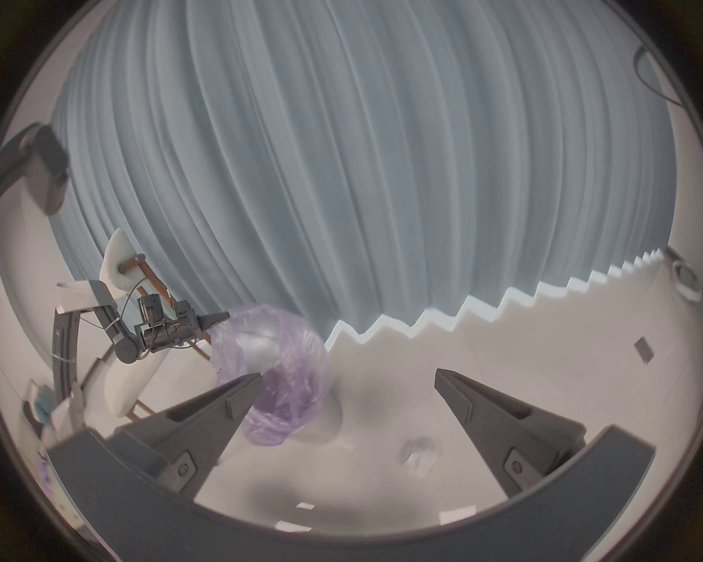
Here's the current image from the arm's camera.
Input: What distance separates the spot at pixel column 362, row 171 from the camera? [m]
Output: 0.465 m.
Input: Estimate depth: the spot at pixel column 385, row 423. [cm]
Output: 49.6 cm.
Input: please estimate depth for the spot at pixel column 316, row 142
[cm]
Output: 43.9 cm.
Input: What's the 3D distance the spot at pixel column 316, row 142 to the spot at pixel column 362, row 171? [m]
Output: 0.152 m.
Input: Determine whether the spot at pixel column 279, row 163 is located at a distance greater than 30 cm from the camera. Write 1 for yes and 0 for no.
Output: 1
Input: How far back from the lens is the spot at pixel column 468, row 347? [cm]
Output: 59.7 cm.
